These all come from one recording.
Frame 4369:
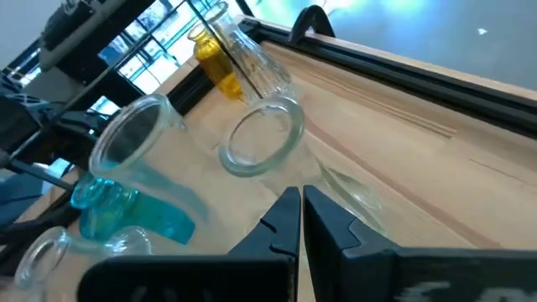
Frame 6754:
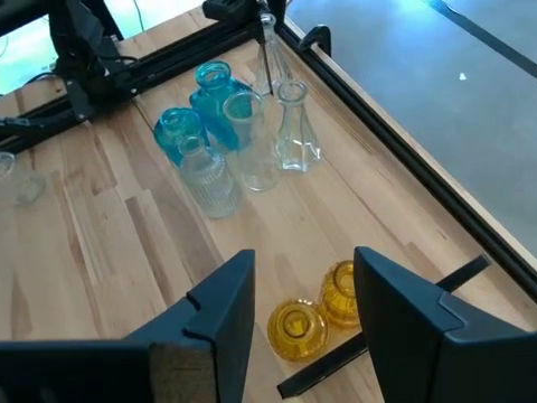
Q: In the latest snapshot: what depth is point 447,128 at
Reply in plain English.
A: Approximately 160.7 cm.
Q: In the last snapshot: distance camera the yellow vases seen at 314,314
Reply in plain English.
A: Approximately 33.9 cm.
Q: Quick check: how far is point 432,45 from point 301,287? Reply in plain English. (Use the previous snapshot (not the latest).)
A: Straight line: 161.0 cm.
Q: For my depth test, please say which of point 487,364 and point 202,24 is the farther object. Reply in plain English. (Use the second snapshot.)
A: I'd go with point 202,24.
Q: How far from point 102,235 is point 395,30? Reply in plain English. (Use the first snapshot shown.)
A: Straight line: 183.0 cm.
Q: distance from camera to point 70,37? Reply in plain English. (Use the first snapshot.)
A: That's 68.3 cm.
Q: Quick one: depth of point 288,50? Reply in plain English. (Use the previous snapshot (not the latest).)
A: About 44.4 cm.
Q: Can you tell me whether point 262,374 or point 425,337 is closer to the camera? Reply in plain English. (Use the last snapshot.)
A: Point 425,337.
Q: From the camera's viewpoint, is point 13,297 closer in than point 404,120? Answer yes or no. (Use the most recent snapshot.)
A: yes
